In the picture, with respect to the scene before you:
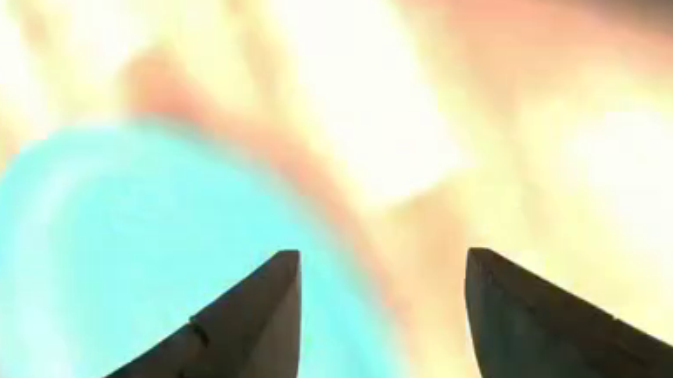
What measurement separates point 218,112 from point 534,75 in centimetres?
14.9

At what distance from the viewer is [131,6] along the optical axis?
0.28 meters

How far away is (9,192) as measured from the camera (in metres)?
0.33

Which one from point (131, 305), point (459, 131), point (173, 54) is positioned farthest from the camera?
point (131, 305)

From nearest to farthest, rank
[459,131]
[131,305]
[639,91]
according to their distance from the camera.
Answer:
[639,91] → [459,131] → [131,305]

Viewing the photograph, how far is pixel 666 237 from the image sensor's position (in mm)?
224

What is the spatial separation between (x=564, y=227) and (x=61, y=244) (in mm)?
280

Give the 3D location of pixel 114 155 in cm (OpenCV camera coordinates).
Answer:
(-11.7, -1.8, 29.6)

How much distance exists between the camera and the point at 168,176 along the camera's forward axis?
286mm

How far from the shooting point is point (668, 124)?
0.21 meters

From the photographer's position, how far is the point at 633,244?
0.23m

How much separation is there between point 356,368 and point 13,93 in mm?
249

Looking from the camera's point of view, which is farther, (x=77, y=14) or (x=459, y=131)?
(x=77, y=14)

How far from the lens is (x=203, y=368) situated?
62mm

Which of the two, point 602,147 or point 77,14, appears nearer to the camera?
point 602,147

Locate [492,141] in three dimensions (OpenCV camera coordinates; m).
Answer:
(0.066, -0.020, 0.240)

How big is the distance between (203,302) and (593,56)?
0.22 meters

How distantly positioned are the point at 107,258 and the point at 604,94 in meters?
0.27

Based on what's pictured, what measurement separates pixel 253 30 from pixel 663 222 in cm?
19.2

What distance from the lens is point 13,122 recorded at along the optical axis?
0.33m

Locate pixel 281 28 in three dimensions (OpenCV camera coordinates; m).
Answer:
(-0.025, -0.072, 0.252)

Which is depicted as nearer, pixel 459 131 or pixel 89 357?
pixel 459 131

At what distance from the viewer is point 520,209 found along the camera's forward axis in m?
0.25
